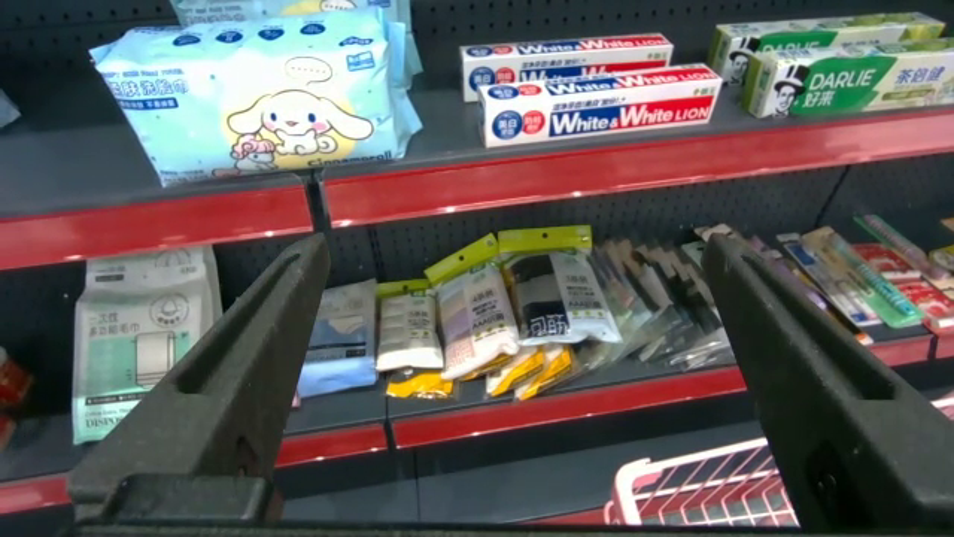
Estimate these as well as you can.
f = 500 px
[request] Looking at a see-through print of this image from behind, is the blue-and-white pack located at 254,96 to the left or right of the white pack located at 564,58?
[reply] right
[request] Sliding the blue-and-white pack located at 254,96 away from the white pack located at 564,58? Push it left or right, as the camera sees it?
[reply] left
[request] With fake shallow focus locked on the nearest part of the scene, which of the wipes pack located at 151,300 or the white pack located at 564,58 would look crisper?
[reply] the white pack
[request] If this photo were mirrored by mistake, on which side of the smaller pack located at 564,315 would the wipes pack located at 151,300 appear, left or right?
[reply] right
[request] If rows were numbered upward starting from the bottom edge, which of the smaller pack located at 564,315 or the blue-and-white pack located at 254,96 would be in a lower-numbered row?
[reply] the smaller pack
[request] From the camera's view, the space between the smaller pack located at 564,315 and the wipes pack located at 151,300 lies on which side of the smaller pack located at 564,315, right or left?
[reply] left
